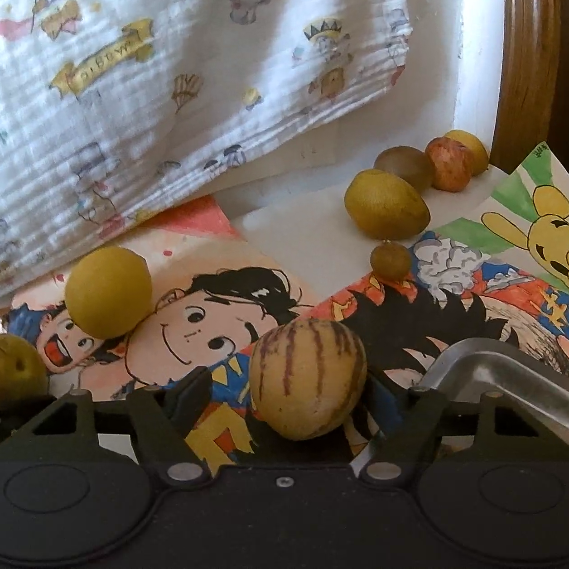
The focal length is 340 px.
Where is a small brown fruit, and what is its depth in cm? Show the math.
Location: (389, 261)
Edge pixels: (390, 241), (390, 284)
Size in pixels = 284 - 241 = 43 px
Physical size ~ 3.0 cm
Distance from the camera = focal length * physical size / size in pixels = 340 * 3.0 / 43 = 23.7 cm
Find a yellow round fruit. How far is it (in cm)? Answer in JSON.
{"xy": [108, 292], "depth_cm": 17.9}
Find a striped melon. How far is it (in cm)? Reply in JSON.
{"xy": [306, 379], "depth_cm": 11.0}
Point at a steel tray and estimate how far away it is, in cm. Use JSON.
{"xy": [531, 379], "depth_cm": 15.1}
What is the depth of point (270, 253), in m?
0.27
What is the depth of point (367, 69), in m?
0.26
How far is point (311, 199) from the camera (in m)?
0.33
